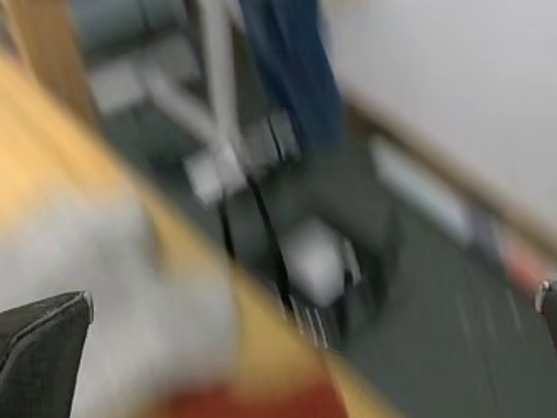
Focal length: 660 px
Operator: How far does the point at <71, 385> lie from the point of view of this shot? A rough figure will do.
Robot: 10 centimetres.
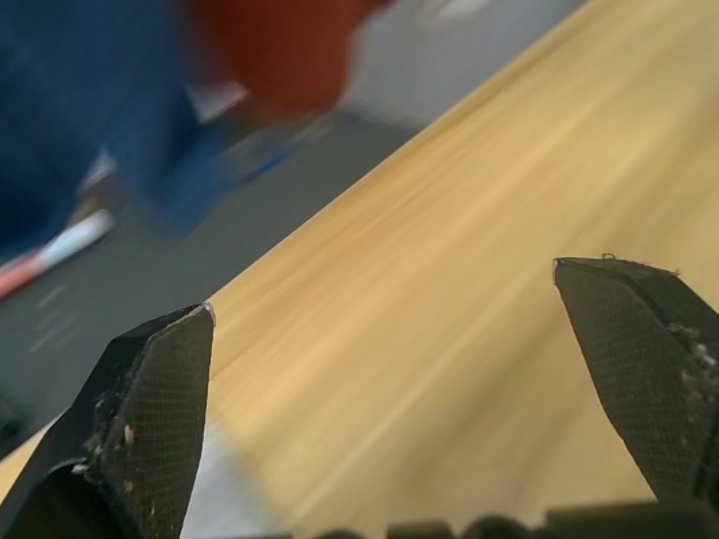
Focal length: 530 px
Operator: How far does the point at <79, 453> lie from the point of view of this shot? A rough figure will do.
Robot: 6 centimetres.
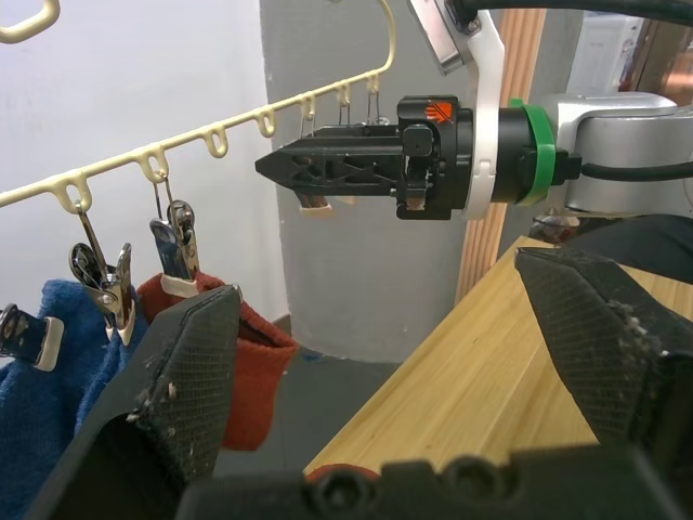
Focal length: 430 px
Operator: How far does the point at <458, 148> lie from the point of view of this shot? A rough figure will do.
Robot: 21 centimetres.
